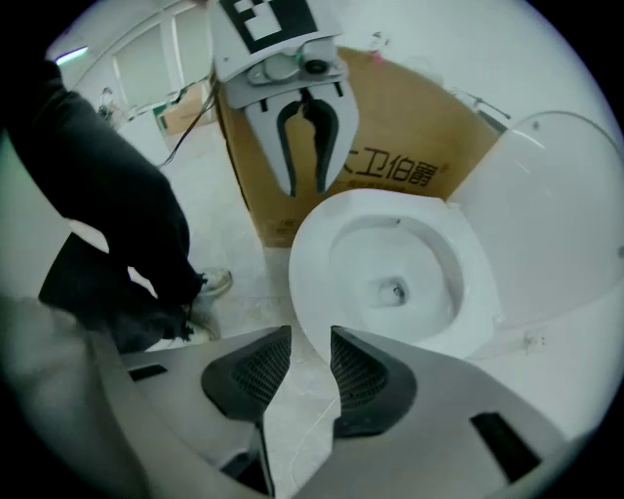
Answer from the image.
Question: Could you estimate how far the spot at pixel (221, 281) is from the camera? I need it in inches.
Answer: 23 inches

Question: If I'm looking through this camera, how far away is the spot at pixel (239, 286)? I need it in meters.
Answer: 0.60 meters

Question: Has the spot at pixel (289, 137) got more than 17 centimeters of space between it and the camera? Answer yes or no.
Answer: Yes

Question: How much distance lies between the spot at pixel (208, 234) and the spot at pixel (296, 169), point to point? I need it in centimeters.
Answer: 65 centimeters

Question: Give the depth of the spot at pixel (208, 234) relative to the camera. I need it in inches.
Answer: 27 inches

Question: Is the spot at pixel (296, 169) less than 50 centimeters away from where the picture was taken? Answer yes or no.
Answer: Yes

